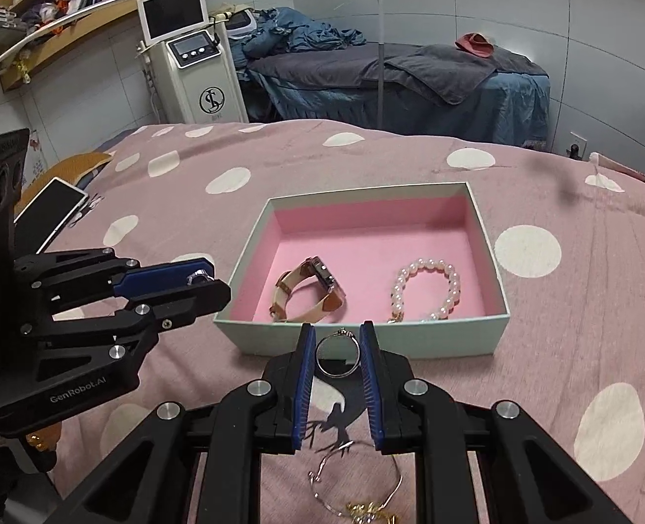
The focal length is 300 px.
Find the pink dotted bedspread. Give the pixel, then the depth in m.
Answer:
(585, 316), 0.167 m

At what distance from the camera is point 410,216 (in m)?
0.286

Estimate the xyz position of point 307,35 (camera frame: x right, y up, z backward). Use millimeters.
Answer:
(-111, 1324, -1406)

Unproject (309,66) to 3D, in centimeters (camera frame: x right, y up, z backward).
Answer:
(-6.9, 87.1, -114.2)

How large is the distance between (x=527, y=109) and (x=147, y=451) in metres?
1.046

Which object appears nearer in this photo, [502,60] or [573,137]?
[502,60]

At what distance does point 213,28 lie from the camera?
3.536 ft

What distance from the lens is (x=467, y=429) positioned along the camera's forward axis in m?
0.064

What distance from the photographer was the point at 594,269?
189mm

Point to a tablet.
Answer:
[52, 213]

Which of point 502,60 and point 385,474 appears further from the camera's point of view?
point 502,60

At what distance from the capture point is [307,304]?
0.257 m

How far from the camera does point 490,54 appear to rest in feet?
2.013

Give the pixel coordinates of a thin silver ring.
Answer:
[338,355]

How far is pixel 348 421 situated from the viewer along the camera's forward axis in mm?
177

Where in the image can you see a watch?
(312,289)

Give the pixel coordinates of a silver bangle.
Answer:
(357, 478)

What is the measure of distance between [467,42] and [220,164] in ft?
2.531

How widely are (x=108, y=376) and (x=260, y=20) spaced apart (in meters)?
2.181

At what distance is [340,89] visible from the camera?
992mm

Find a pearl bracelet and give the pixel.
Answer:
(430,286)

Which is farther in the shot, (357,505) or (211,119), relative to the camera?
(211,119)

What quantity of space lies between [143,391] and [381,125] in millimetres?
808
